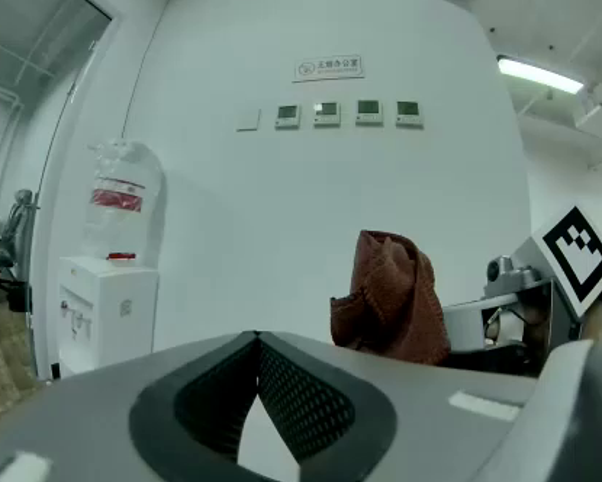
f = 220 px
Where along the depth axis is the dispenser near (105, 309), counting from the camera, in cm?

49.7

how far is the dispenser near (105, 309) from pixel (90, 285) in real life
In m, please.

0.091

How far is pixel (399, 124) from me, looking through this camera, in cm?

61.4

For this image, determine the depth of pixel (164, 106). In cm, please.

79.3

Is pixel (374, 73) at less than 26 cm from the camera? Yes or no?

No

